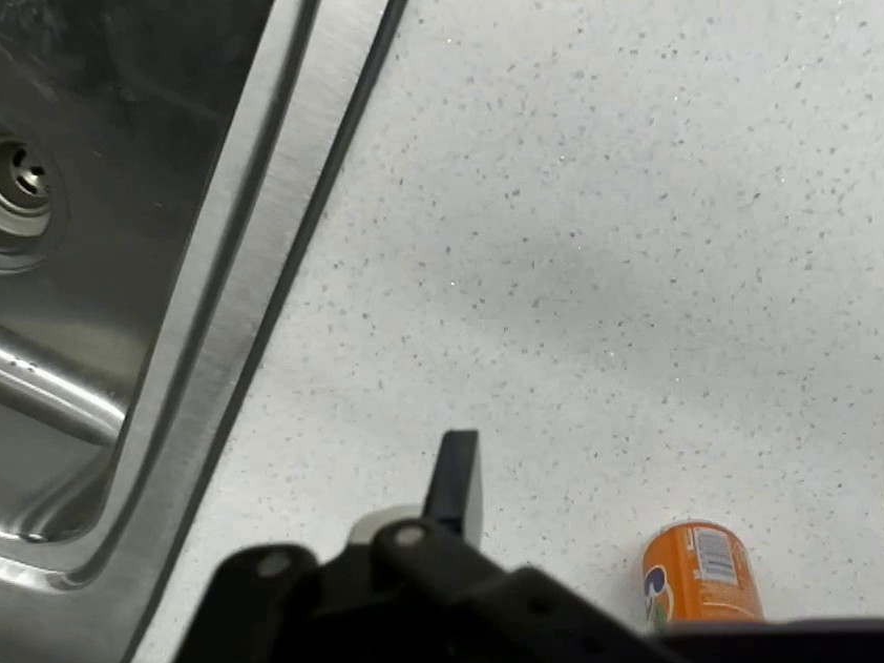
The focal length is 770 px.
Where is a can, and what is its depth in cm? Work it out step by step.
Pixel: (704, 573)
Edge pixels: (642, 578), (750, 569)
Size in pixels = √((750 − 642)² + (578 − 569)²) = 108 px
True size ≈ 5.6 cm
Depth = focal length × true size / size in pixels = 770 × 5.6 / 108 = 39.9 cm
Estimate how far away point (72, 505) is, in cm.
47.0
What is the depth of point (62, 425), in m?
0.530
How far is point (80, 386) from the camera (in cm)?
53.6
